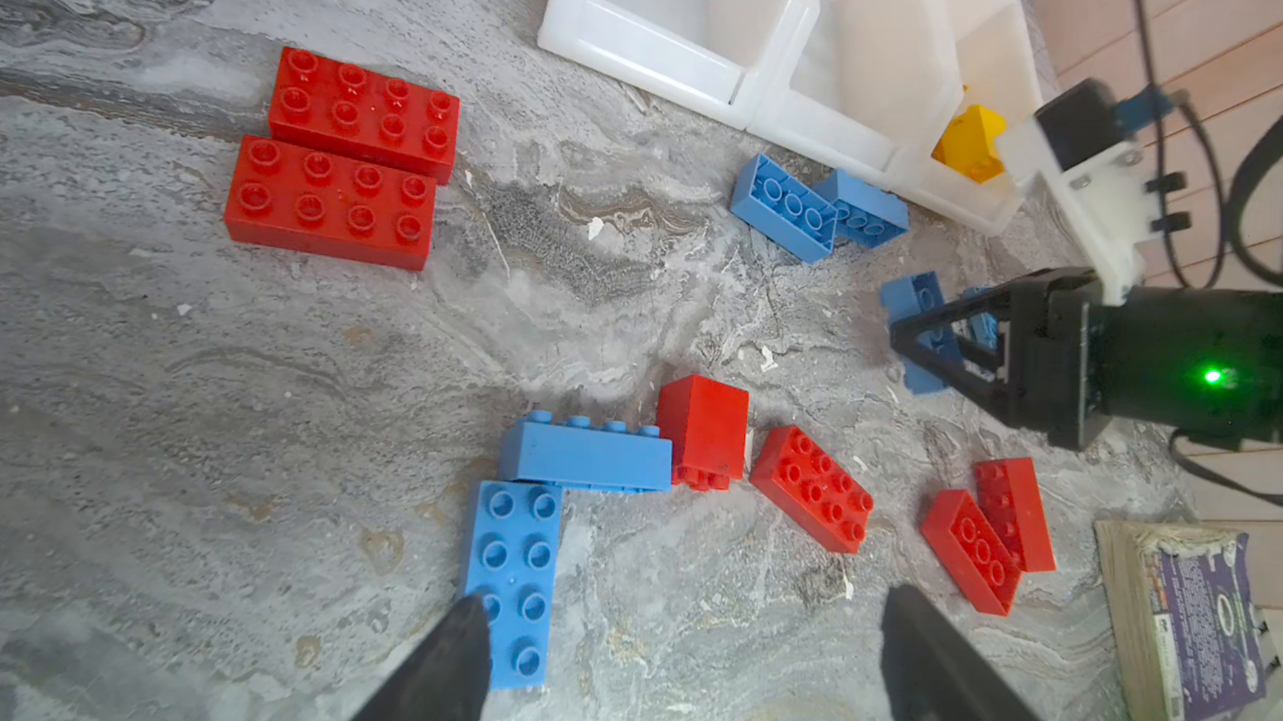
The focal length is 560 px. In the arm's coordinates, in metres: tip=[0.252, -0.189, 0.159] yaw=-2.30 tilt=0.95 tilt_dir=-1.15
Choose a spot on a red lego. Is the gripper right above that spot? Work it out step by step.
Red lego: pixel (318, 202)
Spot straight below the gripper: (495, 582)
Offset right in the image: about -0.077 m
Offset up in the image: about 0.119 m
Image right, in the arm's axes = (cos(yaw), sin(yaw)) = (cos(-2.30), sin(-2.30)) = (-0.666, -0.746)
Image up, in the arm's axes = (-sin(yaw), cos(yaw)) = (0.746, -0.666)
Move = offset right * image right + offset up * image up = -0.077 * (-0.666, -0.746) + 0.119 * (0.746, -0.666) = (0.140, -0.022) m
Goal = tip + move = (0.252, -0.189) + (0.140, -0.022) = (0.392, -0.211) m
Distance to move = sqrt(0.140^2 + (-0.022)^2) = 0.142 m
Lined up (within 0.02 m)? 0.142 >= 0.02, so no
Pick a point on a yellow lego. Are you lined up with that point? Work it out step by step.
Yellow lego: pixel (965, 147)
Spot straight below the gripper: (495, 582)
Offset right in the image: about 0.288 m
Offset up in the image: about 0.254 m
Image right, in the arm's axes = (cos(yaw), sin(yaw)) = (cos(-2.30), sin(-2.30)) = (-0.666, -0.746)
Image up, in the arm's axes = (-sin(yaw), cos(yaw)) = (0.746, -0.666)
Move = offset right * image right + offset up * image up = 0.288 * (-0.666, -0.746) + 0.254 * (0.746, -0.666) = (-0.002, -0.384) m
Goal = tip + move = (0.252, -0.189) + (-0.002, -0.384) = (0.250, -0.573) m
Distance to move = sqrt((-0.002)^2 + (-0.384)^2) = 0.384 m
Lined up (within 0.02 m)? 0.384 >= 0.02, so no
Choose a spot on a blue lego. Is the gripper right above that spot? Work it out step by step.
Blue lego: pixel (777, 202)
Spot straight below the gripper: (495, 582)
Offset right in the image: about 0.140 m
Offset up in the image: about 0.185 m
Image right, in the arm's axes = (cos(yaw), sin(yaw)) = (cos(-2.30), sin(-2.30)) = (-0.666, -0.746)
Image up, in the arm's axes = (-sin(yaw), cos(yaw)) = (0.746, -0.666)
Move = offset right * image right + offset up * image up = 0.140 * (-0.666, -0.746) + 0.185 * (0.746, -0.666) = (0.045, -0.228) m
Goal = tip + move = (0.252, -0.189) + (0.045, -0.228) = (0.297, -0.417) m
Distance to move = sqrt(0.045^2 + (-0.228)^2) = 0.232 m
Lined up (within 0.02 m)? 0.232 >= 0.02, so no
